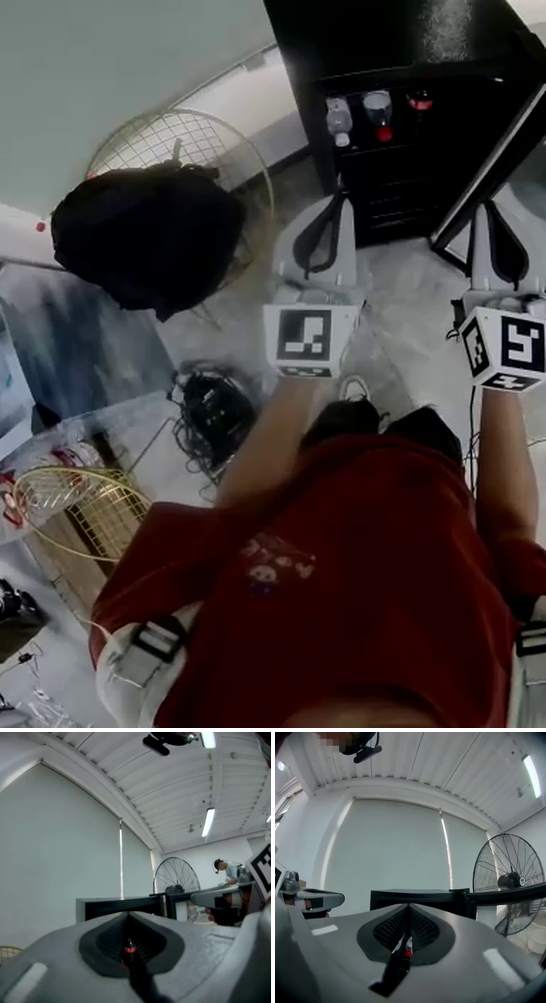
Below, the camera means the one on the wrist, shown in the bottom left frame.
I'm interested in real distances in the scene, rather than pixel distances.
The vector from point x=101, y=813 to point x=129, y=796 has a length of 2.6 feet.
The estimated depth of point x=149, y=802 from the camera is 5.5 feet.
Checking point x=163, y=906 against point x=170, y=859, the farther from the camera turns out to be point x=170, y=859.
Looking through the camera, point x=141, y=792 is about 4.8 feet away.
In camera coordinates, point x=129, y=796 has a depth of 4.9 feet.
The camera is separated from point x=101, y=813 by 4.0 feet.
